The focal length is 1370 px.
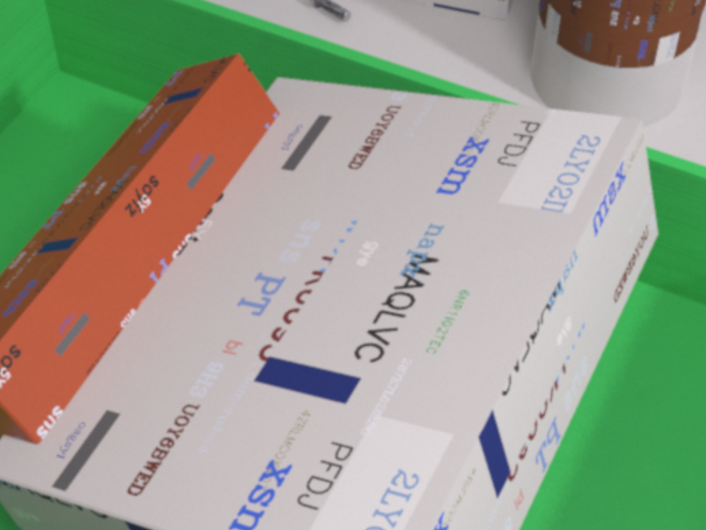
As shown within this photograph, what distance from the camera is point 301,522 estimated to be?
1.329ft

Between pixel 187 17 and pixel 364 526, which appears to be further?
pixel 187 17

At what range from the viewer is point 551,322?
1.471ft

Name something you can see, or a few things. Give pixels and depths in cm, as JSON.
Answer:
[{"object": "bolt", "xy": [329, 6], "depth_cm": 70.7}, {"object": "box", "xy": [350, 350], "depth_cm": 44.9}]

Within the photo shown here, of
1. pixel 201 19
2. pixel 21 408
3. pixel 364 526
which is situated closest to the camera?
pixel 364 526

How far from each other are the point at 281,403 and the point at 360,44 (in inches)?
11.91

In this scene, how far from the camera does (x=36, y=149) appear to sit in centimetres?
64.5

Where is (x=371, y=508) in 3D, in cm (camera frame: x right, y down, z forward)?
(0.5, 7.2, 40.2)

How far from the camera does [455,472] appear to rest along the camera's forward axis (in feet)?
1.32

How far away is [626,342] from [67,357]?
0.24 meters

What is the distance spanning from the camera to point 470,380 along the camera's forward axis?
42.7 centimetres

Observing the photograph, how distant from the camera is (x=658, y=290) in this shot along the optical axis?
1.936 feet

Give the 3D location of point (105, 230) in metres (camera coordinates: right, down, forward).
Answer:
(-0.087, -0.012, 0.483)

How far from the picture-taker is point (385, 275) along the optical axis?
0.47 meters

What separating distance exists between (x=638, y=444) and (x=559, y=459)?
0.03 metres

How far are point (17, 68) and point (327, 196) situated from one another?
21.4 centimetres

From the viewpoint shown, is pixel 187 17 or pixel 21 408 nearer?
pixel 21 408

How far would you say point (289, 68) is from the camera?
0.60m
